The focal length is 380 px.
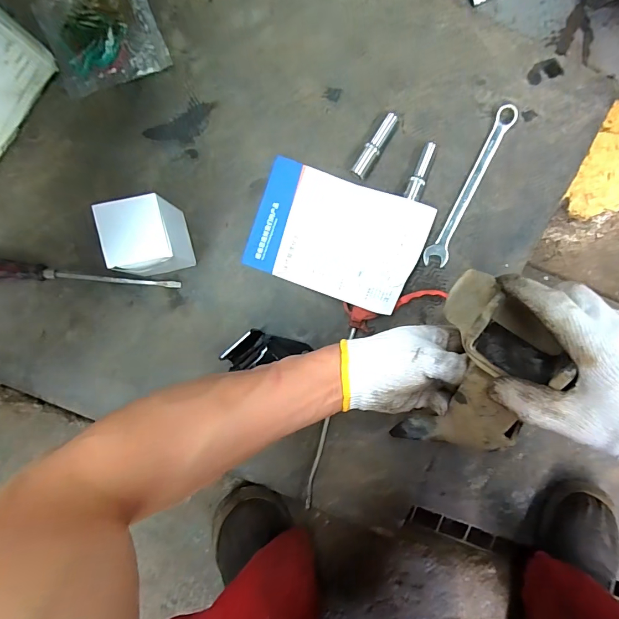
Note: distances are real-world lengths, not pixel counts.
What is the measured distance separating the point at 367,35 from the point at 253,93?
149 mm

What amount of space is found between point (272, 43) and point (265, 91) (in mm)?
52

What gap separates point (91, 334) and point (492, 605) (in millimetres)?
664

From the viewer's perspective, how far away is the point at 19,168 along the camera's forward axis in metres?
0.51

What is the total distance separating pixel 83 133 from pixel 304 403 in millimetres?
431

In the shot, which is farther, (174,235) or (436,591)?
(436,591)

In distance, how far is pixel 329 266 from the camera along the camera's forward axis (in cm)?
48.1

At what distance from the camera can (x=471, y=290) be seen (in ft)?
1.10

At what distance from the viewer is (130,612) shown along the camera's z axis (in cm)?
17.6

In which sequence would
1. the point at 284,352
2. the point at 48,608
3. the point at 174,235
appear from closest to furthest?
the point at 48,608 → the point at 174,235 → the point at 284,352

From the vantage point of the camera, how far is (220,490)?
512 mm

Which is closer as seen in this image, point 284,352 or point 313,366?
point 313,366

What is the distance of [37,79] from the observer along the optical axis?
0.47 meters

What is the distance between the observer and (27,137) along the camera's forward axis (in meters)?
0.50

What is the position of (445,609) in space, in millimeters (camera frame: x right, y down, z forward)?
(195, 430, 493)

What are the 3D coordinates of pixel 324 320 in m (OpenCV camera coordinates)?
(0.022, 0.016, 0.486)

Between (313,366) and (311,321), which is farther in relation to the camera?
(311,321)

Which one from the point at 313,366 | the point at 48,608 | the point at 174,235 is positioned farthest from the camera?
the point at 174,235

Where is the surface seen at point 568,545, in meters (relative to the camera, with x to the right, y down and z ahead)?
(0.339, 0.308, 0.443)

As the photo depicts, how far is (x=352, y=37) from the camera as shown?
1.523 feet

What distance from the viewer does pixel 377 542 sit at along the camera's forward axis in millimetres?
499

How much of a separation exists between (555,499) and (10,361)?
2.394ft

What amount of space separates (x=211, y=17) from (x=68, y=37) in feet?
0.53
